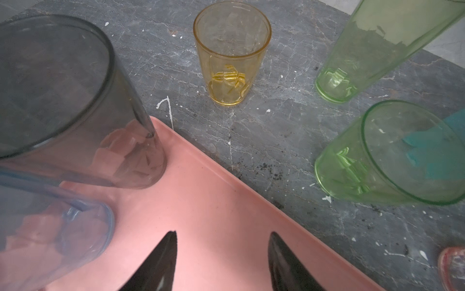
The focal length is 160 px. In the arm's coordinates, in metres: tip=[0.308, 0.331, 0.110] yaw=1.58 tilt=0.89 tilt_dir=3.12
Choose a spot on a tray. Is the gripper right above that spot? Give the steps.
Tray: at (223, 220)
Where the gripper would land: (217, 230)
Offset right in the picture ≈ 0.007 m
Offset up in the picture ≈ 0.009 m
Picture right, in the arm's axes = (cos(yaw), sin(yaw)) = (cos(1.58), sin(1.58)) = (-0.009, 1.000)
Picture up, in the arm's axes = (-sin(yaw), cos(yaw)) = (-1.000, -0.009)
Move = offset right × picture right + offset up × picture up = 0.007 × (-0.009, 1.000) + 0.009 × (-1.000, -0.009) = (-0.009, 0.007) m
Goal = tip + move = (0.308, 0.331) + (-0.009, 0.007) = (0.299, 0.338) m
Distance to move = √((-0.009)² + 0.007²) = 0.011 m
Lined up (within 0.02 m)? 0.011 < 0.02, so yes
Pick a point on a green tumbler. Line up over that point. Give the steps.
Green tumbler: at (390, 28)
Where the gripper would land: (217, 230)
Offset right in the picture ≈ 0.160 m
Offset up in the picture ≈ 0.164 m
Picture right, in the arm's axes = (cos(yaw), sin(yaw)) = (cos(1.58), sin(1.58)) = (-0.009, 1.000)
Picture up, in the arm's axes = (-sin(yaw), cos(yaw)) = (-1.000, -0.009)
Move = offset right × picture right + offset up × picture up = 0.160 × (-0.009, 1.000) + 0.164 × (-1.000, -0.009) = (-0.165, 0.159) m
Goal = tip + move = (0.308, 0.331) + (-0.165, 0.159) = (0.143, 0.490) m
Distance to move = √((-0.165)² + 0.159²) = 0.229 m
Lined up already (within 0.02 m)? 0.229 ≥ 0.02, so no
